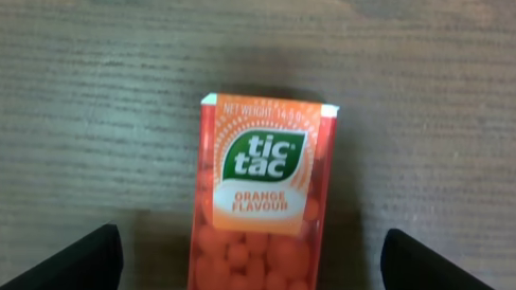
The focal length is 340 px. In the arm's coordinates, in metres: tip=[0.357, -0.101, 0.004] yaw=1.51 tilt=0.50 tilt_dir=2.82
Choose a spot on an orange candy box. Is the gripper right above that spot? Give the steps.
Orange candy box: at (260, 202)
Going straight down, the gripper lands at: (245, 250)
Gap right in the picture ≈ 0.003 m
Gap up in the picture ≈ 0.015 m
Picture right, in the arm's axes = (cos(yaw), sin(yaw)) = (cos(1.51), sin(1.51)) = (0.061, 0.998)
Picture up, in the arm's axes = (-sin(yaw), cos(yaw)) = (-0.998, 0.061)
Move = gap right × picture right + gap up × picture up = 0.003 × (0.061, 0.998) + 0.015 × (-0.998, 0.061) = (-0.015, 0.004) m
Target = tip + move = (0.357, -0.101) + (-0.015, 0.004) = (0.342, -0.097) m
Length of the move = √((-0.015)² + 0.004²) = 0.016 m
Lined up (within 0.02 m)? 0.016 < 0.02, so yes
